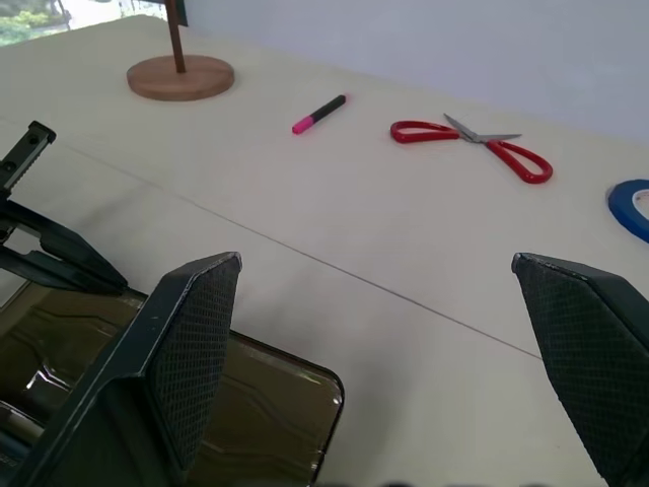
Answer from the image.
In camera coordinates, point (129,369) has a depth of 5.7 cm.
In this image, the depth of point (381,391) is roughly 22.3 cm.
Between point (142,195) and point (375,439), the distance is 28.3 cm.
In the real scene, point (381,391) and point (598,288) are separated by 17.0 cm, point to point.
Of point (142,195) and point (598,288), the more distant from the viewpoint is point (142,195).
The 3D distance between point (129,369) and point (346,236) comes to 27.6 cm.
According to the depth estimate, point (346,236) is 32.8 cm from the camera.
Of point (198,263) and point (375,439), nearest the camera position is point (198,263).
